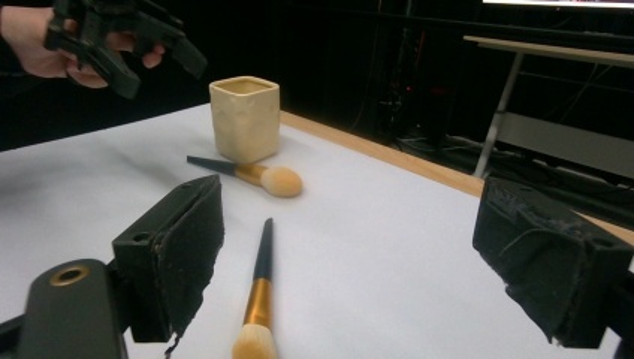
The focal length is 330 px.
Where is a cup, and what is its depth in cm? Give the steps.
Position in the image: (245, 130)
Edges: (213, 119), (278, 119)
Apparent size = 278 − 213 = 65 px
True size ≈ 9.5 cm
Depth = focal length × true size / apparent size = 330 × 9.5 / 65 = 48.2 cm
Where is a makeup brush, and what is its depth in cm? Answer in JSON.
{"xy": [278, 180], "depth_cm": 40.9}
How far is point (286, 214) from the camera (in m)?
0.389
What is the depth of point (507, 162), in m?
1.961
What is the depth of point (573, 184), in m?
1.771
